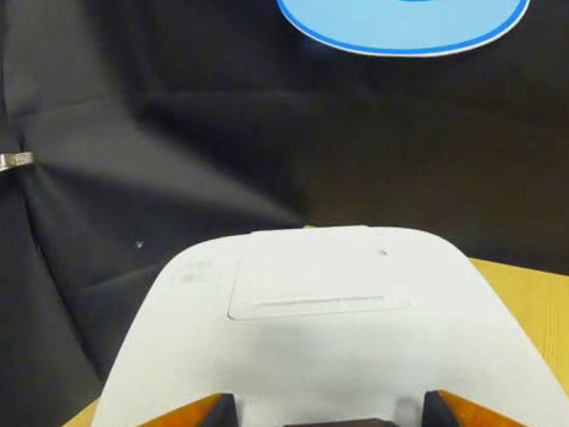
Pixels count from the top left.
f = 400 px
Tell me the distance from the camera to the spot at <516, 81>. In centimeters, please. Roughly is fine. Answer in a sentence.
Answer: From the viewpoint of this photo, the spot at <516, 81> is 33 cm away.
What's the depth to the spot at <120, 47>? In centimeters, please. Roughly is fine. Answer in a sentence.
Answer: From the lens, the spot at <120, 47> is about 55 cm away.
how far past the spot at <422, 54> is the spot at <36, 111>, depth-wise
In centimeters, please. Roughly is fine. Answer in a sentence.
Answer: The extra depth of the spot at <36, 111> over the spot at <422, 54> is 22 cm.
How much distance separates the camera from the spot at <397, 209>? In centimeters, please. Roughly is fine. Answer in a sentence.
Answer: The spot at <397, 209> appears at a camera distance of 53 cm.
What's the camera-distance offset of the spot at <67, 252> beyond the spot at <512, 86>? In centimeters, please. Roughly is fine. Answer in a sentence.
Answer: Depth-wise, the spot at <67, 252> exceeds the spot at <512, 86> by 33 cm.
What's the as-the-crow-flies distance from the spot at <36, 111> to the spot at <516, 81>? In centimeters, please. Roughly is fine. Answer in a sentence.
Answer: Taking depth into account, the spot at <36, 111> and the spot at <516, 81> are 72 cm apart.
